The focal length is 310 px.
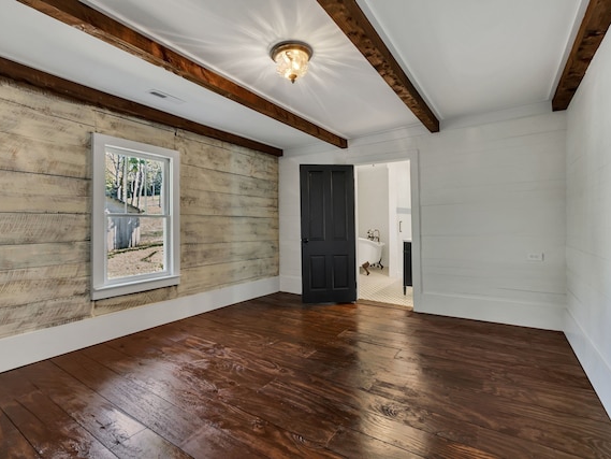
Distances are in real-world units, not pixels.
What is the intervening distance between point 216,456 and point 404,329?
8.20 ft

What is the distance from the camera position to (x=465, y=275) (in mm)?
3989

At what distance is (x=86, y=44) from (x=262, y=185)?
3.21 meters

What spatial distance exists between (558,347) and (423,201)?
2077 mm

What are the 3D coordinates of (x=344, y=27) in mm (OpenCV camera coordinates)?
(232, -1234, 1921)

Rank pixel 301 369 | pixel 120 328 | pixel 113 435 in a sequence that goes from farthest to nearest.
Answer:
pixel 120 328 > pixel 301 369 > pixel 113 435

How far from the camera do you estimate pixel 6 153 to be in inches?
97.8

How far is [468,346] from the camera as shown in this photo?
3.06m

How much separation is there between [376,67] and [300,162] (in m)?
2.96

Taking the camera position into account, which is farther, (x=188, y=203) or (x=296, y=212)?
(x=296, y=212)

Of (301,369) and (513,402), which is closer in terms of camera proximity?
(513,402)

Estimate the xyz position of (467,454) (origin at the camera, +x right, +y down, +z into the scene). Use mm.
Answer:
(829, 1155, 1644)

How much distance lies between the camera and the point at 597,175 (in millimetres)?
2314

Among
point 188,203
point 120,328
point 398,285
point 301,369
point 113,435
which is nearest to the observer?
point 113,435

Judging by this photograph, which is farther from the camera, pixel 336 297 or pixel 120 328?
pixel 336 297

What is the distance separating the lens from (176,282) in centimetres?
381

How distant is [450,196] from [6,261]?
4.67m

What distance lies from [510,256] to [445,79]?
218 centimetres

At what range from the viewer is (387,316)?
4025 millimetres

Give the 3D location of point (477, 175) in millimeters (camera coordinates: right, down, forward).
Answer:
(2092, -655, 3921)

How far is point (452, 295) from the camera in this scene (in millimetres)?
4070

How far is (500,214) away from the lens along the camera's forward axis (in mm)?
3798

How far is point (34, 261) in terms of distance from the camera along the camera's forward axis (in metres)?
2.64
